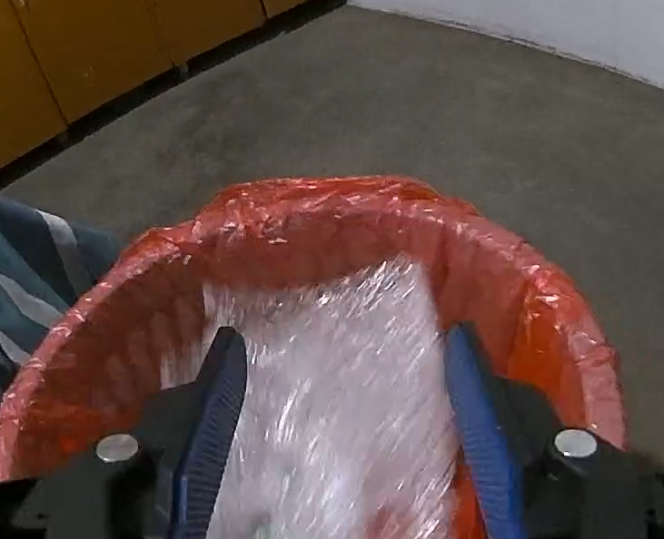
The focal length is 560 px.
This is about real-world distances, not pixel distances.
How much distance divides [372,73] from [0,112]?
1152 millimetres

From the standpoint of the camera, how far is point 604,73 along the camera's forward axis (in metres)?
1.24

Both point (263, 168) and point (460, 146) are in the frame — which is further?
point (263, 168)

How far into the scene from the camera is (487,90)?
130.8 centimetres

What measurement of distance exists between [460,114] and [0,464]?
4.019 feet

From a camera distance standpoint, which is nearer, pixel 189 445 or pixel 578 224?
pixel 189 445

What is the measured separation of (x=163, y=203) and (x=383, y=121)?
56.5cm

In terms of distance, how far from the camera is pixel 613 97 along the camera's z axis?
115.2 cm

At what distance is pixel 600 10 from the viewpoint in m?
1.16

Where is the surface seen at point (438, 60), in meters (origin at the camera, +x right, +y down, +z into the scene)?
(0.300, -0.586, 1.479)

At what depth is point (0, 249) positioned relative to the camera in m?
0.46

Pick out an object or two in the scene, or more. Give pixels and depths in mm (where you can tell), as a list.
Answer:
- bubble wrap [340, 426]
- orange cabinets [31, 36]: 1403 mm

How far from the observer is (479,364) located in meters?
0.10

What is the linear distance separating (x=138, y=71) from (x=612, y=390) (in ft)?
5.88

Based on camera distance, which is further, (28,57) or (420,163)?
(28,57)

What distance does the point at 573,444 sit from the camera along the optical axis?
0.253ft

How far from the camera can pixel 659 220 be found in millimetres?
856

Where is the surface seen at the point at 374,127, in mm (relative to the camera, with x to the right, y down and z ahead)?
(102, -338, 1304)
